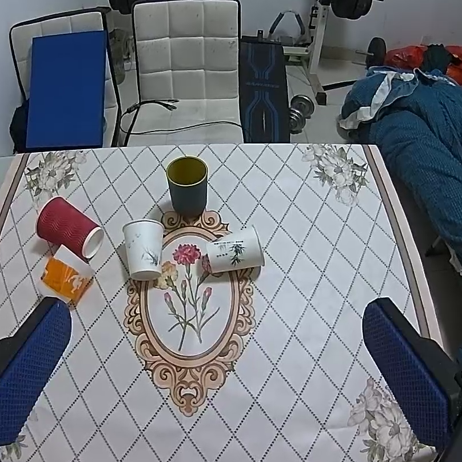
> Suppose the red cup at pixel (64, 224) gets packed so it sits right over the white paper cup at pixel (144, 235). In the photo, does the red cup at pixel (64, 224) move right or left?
Right.
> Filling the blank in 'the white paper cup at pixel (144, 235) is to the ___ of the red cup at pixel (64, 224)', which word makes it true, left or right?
Right.
